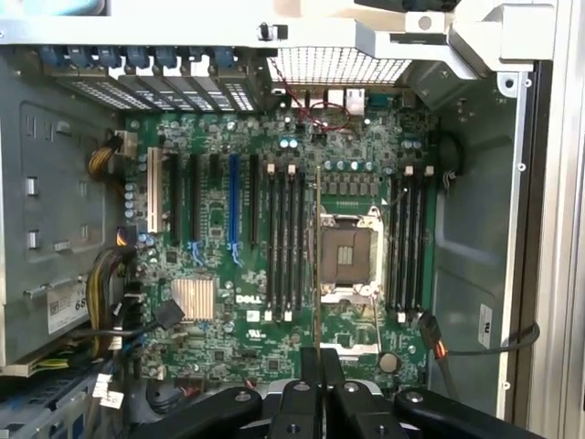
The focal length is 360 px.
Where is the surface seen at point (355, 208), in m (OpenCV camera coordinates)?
(0.066, -0.015, 0.375)

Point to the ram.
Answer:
(318, 266)

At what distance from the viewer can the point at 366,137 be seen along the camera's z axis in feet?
1.21

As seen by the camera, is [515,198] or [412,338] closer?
[515,198]

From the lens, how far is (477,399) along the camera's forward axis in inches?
10.18

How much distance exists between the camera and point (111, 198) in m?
0.36

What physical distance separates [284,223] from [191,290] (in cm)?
12.1

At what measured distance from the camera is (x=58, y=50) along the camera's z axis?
0.24 metres

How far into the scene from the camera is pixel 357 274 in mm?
378

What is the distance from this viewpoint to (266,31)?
215mm

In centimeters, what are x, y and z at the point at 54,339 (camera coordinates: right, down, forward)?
(-19.3, 9.4, 28.9)

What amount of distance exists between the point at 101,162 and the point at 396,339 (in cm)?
33.7

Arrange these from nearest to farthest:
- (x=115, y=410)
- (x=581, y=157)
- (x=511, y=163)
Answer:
(x=581, y=157)
(x=511, y=163)
(x=115, y=410)

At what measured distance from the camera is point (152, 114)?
0.37 m

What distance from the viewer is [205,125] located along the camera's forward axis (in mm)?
372

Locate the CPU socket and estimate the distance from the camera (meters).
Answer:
(349, 252), 0.377 meters

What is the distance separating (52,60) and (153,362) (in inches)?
11.81

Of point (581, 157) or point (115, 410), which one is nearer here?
point (581, 157)

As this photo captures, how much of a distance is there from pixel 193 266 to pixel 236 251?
54mm
